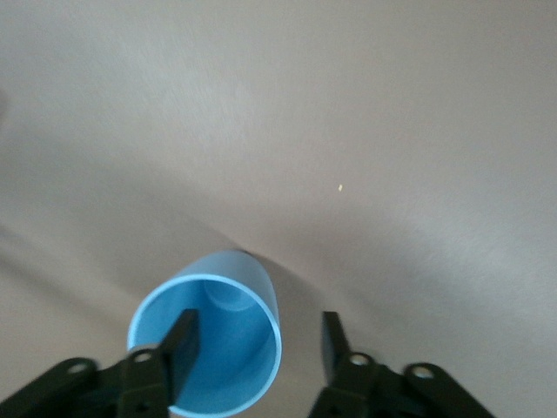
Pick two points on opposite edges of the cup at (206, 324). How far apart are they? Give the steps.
True size ≈ 8.1 cm
Edge pixels: (173, 277), (258, 399)
Apparent size = √((258 − 173)² + (399 − 277)²) = 149 px
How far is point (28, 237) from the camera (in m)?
0.27
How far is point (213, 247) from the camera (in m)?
0.27
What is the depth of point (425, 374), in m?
0.10
